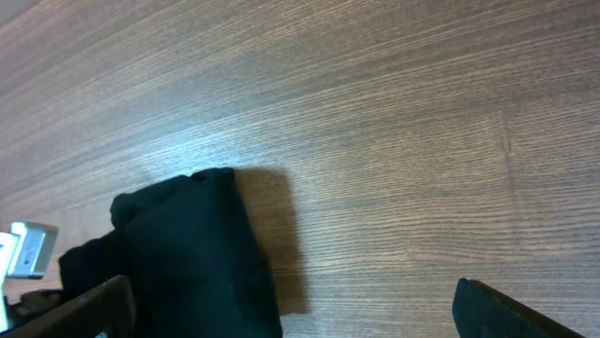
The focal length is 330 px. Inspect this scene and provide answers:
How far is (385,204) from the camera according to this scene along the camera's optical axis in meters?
0.257

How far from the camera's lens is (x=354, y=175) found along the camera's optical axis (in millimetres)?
268

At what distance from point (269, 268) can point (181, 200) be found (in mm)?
94

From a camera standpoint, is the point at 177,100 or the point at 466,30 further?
the point at 177,100

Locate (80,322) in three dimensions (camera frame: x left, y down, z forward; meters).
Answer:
(0.047, 0.033, 0.071)

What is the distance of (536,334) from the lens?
6.4cm

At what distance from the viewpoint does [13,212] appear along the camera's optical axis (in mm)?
447

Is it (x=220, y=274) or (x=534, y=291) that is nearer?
(x=534, y=291)

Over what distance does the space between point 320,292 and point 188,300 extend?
11.0 cm

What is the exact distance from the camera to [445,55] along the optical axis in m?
0.244

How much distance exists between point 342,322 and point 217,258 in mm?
112

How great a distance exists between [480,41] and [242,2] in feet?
0.687

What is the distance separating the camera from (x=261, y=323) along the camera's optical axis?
253 mm

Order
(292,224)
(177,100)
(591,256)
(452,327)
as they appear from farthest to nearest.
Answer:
(177,100) → (292,224) → (452,327) → (591,256)

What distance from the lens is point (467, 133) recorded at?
23.7 centimetres

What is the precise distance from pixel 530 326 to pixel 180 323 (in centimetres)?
27.9

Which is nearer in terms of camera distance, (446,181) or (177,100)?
(446,181)

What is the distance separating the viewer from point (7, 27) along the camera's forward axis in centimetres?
46.3

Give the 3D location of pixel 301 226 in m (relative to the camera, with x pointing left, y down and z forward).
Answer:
(-0.001, 0.049, 0.284)

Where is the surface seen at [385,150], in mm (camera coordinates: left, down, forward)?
(-66, -14, 259)

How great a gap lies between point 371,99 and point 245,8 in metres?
0.152

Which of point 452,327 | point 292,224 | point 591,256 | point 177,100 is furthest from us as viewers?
point 177,100

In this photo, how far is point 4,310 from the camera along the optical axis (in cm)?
23.8
